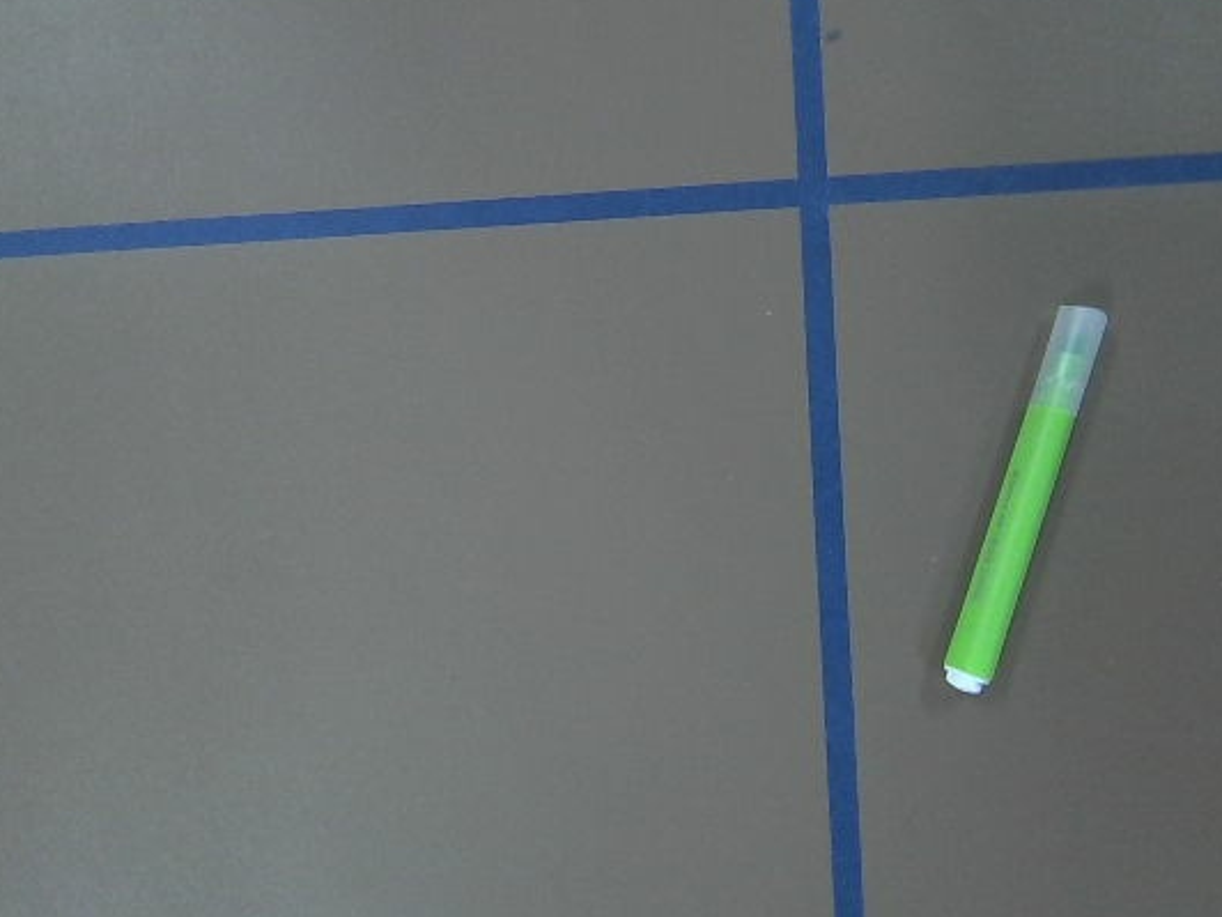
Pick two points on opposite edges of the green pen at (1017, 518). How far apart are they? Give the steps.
Actual size ~ 13.5 cm
Edges: (961, 691), (1086, 306)
Size in the image = sqrt((1086 - 961)**2 + (691 - 306)**2) = 405 px
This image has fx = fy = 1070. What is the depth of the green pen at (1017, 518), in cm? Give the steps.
Distance = focal length * actual size / size in the image = 1070 * 13.5 / 405 = 35.7 cm
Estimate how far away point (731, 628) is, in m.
0.376
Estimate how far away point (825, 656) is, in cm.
37.3
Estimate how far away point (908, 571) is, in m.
0.370
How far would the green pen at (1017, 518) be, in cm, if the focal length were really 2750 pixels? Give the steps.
Distance = focal length * actual size / size in the image = 2750 * 13.5 / 405 = 91.7 cm
